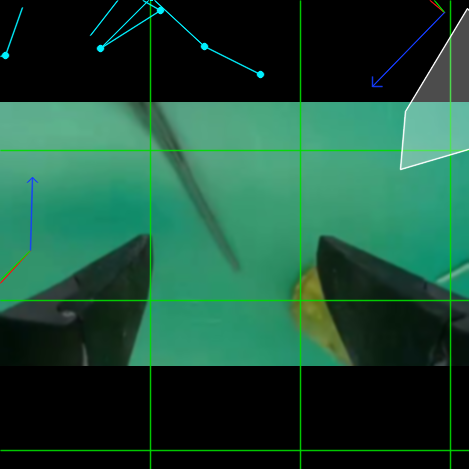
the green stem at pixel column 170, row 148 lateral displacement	Left: 0.03 m
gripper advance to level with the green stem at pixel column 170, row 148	0.13 m
